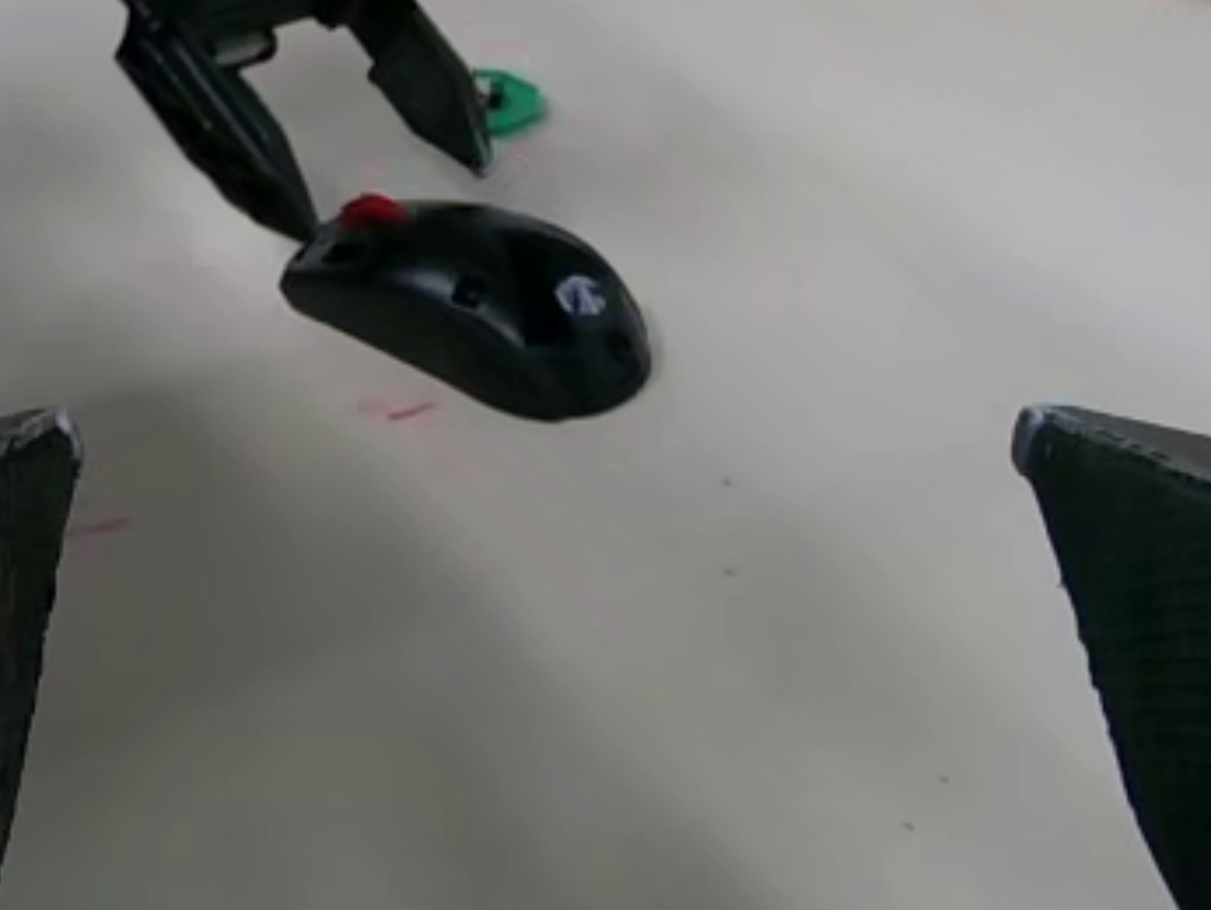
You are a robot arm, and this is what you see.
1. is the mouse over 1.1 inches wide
yep
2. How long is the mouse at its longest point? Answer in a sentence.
I'd guess 3.9 inches.
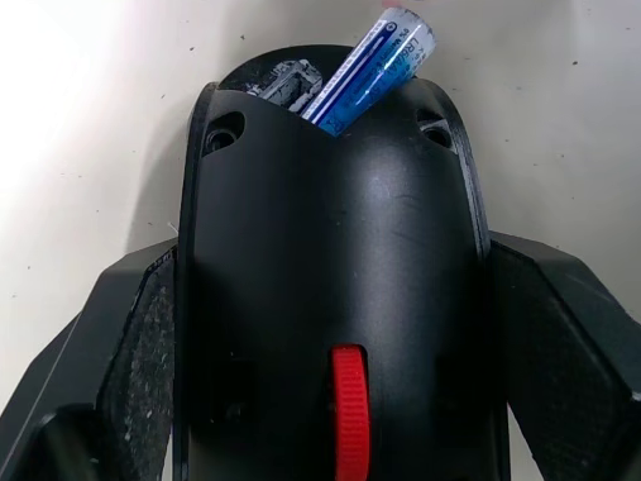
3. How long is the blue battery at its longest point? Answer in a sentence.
I'd guess 1.1 inches.
